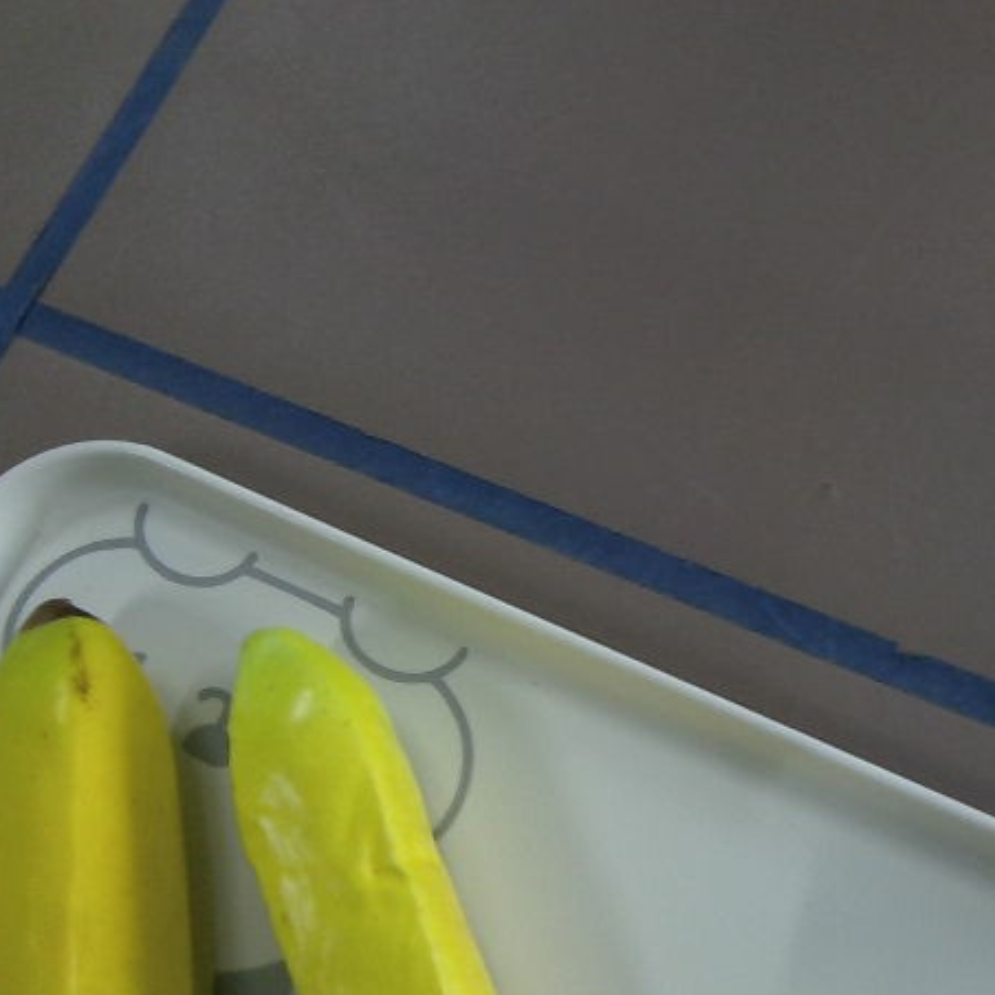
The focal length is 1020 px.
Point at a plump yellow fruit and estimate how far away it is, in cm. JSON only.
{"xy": [375, 941], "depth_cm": 18.8}
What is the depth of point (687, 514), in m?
0.24
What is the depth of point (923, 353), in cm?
25.1
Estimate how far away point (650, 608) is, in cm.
23.5
